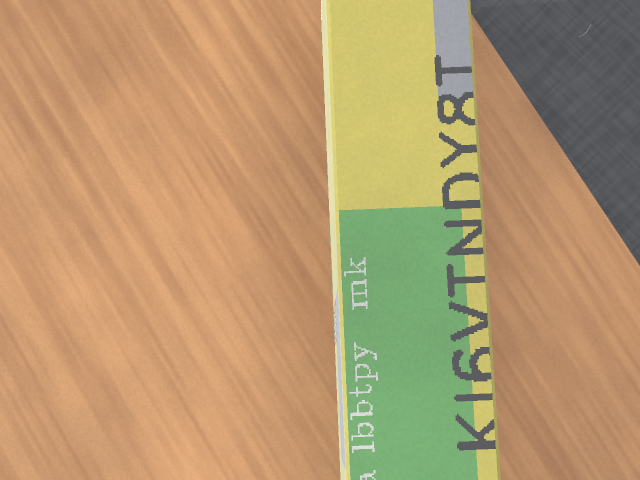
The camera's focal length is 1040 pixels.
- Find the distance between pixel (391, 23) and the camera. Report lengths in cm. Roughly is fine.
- ~25 centimeters
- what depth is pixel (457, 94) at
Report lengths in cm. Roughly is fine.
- ~24 centimeters
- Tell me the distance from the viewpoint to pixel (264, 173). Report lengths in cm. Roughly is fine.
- ~34 centimeters
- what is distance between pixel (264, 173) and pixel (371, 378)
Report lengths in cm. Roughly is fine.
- ~12 centimeters
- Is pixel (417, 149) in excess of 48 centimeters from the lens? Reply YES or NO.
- NO
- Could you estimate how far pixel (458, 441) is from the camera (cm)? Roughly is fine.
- ~23 centimeters
